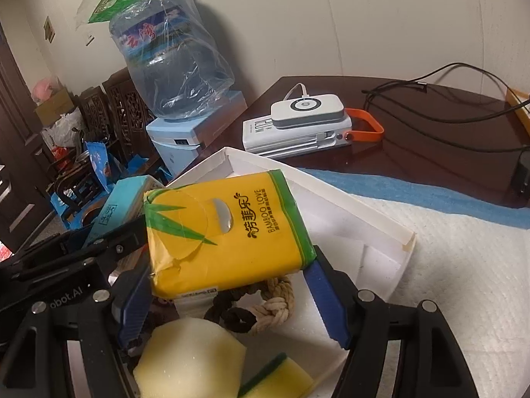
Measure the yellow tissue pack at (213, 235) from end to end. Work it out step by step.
True span ≈ 7.1 cm
Edge pixels: (148, 246), (302, 221)
Span in the image = √((302 - 148)² + (246 - 221)²) = 156 px
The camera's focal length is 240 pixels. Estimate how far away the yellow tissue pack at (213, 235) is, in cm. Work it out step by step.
Distance = focal length · true span / span in the image = 240 · 7.1 / 156 = 10.9 cm
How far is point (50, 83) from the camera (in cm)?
161.6
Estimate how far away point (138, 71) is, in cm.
58.0
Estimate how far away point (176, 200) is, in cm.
10.9
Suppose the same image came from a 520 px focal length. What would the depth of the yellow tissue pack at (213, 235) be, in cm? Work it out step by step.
Distance = focal length · true span / span in the image = 520 · 7.1 / 156 = 23.7 cm
